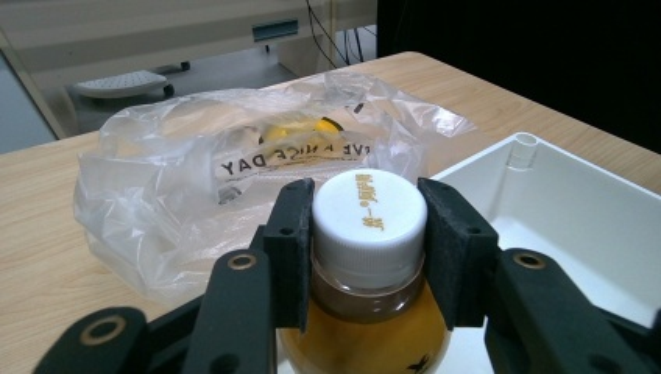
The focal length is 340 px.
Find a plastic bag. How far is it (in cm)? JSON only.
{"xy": [189, 167], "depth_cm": 24.9}
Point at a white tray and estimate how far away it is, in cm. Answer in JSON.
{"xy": [563, 211], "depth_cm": 26.8}
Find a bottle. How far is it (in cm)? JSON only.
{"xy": [378, 331], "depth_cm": 8.0}
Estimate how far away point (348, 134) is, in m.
0.35
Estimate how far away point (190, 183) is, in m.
0.24
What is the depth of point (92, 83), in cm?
168.4
